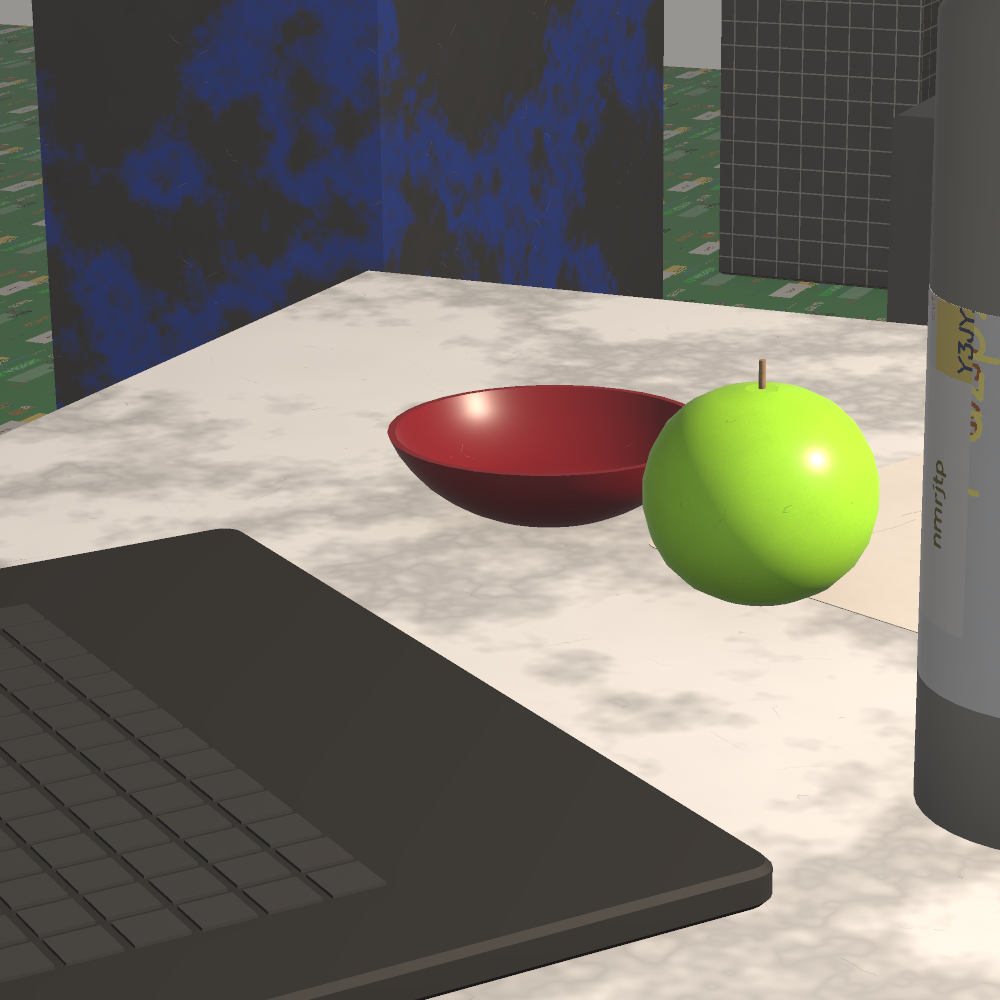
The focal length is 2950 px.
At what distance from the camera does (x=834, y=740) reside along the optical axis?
0.92m

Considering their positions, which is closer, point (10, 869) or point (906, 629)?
point (10, 869)

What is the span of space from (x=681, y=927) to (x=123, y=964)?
0.15m

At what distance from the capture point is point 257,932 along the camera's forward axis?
0.77 meters

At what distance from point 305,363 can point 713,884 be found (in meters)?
0.61

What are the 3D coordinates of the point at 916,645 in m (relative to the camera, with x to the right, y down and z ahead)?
(0.141, 0.049, 0.997)

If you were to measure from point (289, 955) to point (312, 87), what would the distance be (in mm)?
1699

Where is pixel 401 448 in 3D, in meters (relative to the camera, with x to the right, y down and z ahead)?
(-0.037, -0.020, 1.118)

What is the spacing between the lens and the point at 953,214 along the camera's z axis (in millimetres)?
803

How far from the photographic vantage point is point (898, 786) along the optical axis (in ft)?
2.90

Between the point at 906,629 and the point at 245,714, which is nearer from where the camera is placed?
the point at 245,714

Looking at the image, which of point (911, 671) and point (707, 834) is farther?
point (911, 671)

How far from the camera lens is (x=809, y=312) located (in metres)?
4.00

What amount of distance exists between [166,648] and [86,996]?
247mm

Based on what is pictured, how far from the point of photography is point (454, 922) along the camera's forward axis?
771 mm

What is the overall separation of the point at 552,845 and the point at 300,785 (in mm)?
85

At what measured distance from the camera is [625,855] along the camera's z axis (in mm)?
810

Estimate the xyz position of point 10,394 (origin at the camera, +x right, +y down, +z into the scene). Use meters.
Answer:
(-0.607, -0.131, 3.657)

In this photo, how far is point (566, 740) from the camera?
88.9 cm

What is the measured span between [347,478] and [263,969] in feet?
1.51

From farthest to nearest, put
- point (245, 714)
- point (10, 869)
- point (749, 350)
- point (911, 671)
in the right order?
point (749, 350)
point (911, 671)
point (245, 714)
point (10, 869)

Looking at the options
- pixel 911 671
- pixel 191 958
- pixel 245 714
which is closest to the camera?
pixel 191 958

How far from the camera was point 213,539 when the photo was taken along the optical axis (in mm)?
1078
